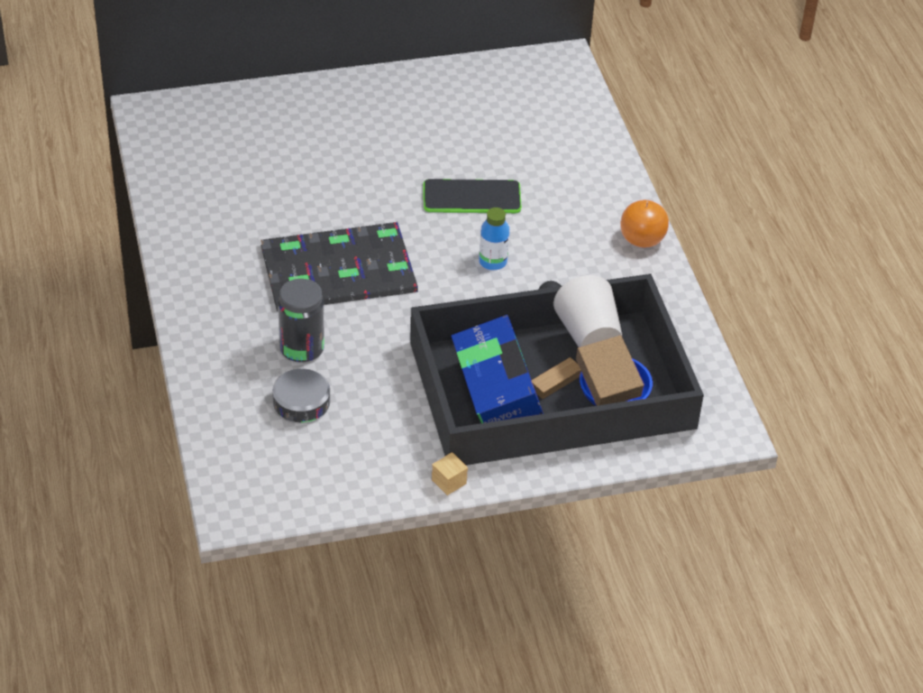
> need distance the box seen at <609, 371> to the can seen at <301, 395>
Around 45 centimetres, point to point.
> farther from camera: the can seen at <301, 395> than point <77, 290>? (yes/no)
no
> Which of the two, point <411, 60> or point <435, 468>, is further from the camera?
Point <411, 60> is deeper.
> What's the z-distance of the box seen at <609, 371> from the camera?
299 centimetres from the camera.
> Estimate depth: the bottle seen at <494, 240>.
That's 320 centimetres.
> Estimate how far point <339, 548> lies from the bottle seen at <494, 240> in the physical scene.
About 73 centimetres apart.
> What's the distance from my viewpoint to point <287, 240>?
Around 326 centimetres.
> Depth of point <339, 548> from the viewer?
About 364 centimetres from the camera.
